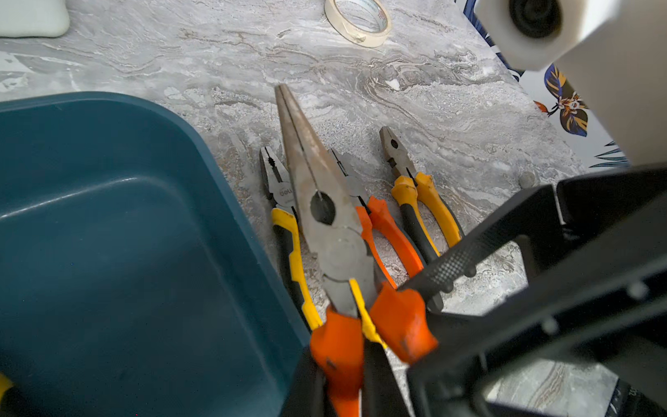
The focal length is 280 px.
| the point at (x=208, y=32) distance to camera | 27.8 cm. |
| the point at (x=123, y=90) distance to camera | 22.3 cm. |
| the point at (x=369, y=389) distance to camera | 7.4 cm. |
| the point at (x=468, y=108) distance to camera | 39.0 cm. |
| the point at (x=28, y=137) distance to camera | 14.6 cm. |
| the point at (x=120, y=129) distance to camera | 16.5 cm. |
